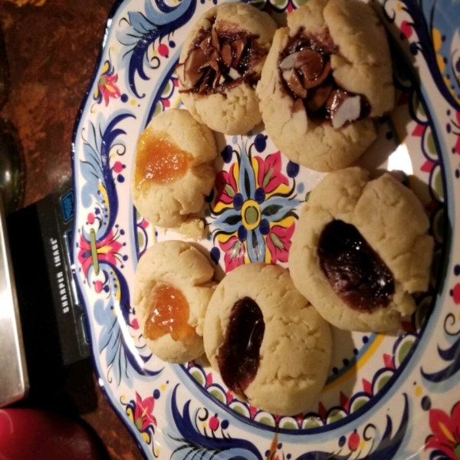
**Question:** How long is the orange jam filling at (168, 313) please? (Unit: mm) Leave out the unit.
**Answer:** 25

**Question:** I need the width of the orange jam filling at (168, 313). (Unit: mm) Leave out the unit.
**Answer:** 18

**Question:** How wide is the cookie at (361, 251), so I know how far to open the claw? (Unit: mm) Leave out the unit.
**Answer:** 58

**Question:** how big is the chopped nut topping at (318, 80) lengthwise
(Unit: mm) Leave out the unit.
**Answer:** 37

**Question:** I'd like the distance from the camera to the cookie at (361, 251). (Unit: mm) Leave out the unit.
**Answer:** 256

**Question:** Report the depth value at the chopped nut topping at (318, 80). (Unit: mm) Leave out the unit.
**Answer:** 263

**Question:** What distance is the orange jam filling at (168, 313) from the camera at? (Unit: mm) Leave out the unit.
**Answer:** 314

